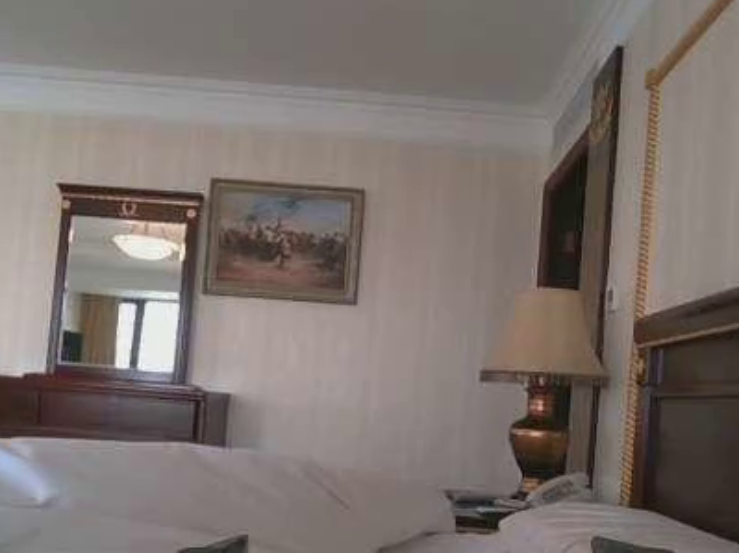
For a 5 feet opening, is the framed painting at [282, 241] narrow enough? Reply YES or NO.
YES.
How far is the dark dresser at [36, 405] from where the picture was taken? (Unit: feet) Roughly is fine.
Around 11 feet.
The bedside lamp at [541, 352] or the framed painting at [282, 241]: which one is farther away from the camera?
The framed painting.
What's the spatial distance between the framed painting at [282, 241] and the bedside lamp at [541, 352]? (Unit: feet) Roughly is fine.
Around 6 feet.
